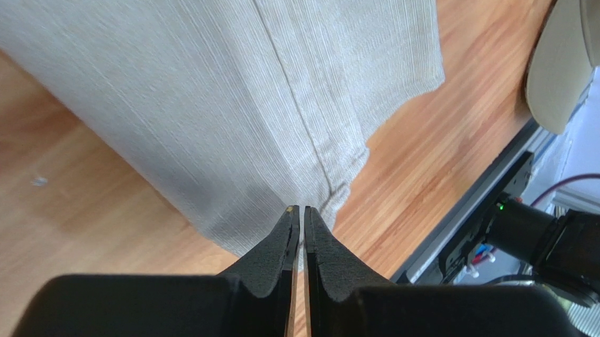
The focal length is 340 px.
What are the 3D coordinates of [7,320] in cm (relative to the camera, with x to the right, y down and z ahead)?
(-10.0, 5.2, 11.6)

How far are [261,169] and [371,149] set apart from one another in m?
0.086

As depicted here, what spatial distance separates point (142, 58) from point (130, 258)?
0.257 feet

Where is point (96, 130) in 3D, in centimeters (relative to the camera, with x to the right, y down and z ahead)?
(-6.6, -1.2, 11.2)

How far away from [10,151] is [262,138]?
0.087 metres

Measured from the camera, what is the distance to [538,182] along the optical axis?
53.8cm

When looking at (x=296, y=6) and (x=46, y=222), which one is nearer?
(x=46, y=222)

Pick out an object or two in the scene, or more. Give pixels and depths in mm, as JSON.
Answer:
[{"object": "napkin", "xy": [222, 97], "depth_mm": 134}, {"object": "cap", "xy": [572, 50], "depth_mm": 325}]

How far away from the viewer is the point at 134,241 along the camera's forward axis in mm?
135

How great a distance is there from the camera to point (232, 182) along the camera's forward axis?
151 millimetres

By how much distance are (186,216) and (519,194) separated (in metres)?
0.474

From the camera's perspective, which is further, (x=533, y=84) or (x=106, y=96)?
(x=533, y=84)

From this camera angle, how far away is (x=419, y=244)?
0.330 metres

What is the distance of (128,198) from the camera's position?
0.127 metres

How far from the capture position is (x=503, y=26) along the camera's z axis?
0.268 meters

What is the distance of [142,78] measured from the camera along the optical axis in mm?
113

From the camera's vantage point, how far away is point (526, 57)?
32.2 cm

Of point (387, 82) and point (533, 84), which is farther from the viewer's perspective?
point (533, 84)
